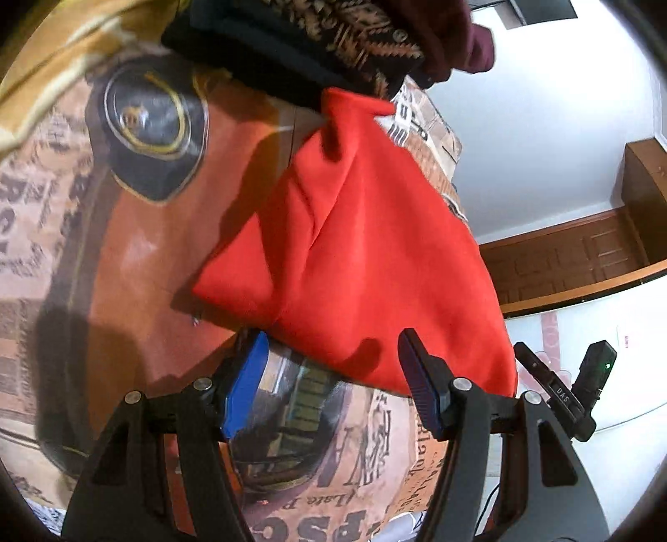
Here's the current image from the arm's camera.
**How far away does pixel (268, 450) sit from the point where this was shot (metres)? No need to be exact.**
0.10 metres

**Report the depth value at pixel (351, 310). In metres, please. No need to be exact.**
0.13 metres

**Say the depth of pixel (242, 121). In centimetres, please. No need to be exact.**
20 centimetres

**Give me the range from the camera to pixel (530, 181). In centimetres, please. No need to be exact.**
148 centimetres

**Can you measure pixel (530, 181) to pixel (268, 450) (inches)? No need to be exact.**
88 inches

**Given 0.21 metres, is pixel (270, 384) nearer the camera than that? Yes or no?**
yes

